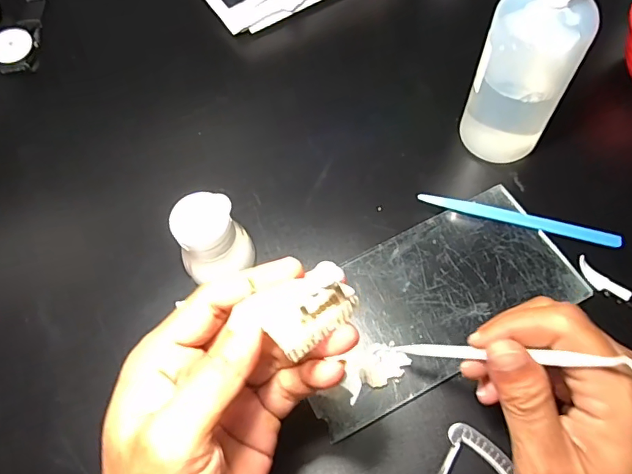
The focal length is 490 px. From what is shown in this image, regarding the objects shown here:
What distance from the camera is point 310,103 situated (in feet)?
1.406

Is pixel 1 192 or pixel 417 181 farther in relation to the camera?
pixel 1 192

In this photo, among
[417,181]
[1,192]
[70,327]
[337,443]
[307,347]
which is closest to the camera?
[307,347]

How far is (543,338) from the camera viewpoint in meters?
0.220

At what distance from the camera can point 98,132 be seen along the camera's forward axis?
0.434 m

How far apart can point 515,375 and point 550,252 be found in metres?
0.153

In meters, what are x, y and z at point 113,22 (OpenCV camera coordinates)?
(-0.202, -0.214, 0.486)

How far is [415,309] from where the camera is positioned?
0.331 m

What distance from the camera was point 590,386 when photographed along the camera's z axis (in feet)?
0.688

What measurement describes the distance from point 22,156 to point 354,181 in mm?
291

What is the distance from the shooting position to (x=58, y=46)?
18.60 inches

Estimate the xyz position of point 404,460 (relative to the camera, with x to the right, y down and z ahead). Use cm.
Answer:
(5.3, 13.5, 29.3)

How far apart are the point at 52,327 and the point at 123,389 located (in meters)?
0.164

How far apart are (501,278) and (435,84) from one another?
18.9 centimetres

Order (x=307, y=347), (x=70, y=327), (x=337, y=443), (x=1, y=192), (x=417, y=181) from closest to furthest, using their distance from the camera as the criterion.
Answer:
(x=307, y=347) < (x=337, y=443) < (x=70, y=327) < (x=417, y=181) < (x=1, y=192)

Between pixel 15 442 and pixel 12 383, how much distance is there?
3.7cm

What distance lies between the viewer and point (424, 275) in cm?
34.1

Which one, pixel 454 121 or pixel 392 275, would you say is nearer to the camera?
pixel 392 275

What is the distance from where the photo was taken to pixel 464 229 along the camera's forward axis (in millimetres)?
354

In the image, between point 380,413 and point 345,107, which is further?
point 345,107

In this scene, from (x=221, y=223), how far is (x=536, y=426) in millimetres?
203

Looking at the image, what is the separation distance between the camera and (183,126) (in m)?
0.429

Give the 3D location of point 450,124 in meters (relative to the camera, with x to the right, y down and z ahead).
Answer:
(0.110, -0.092, 0.397)
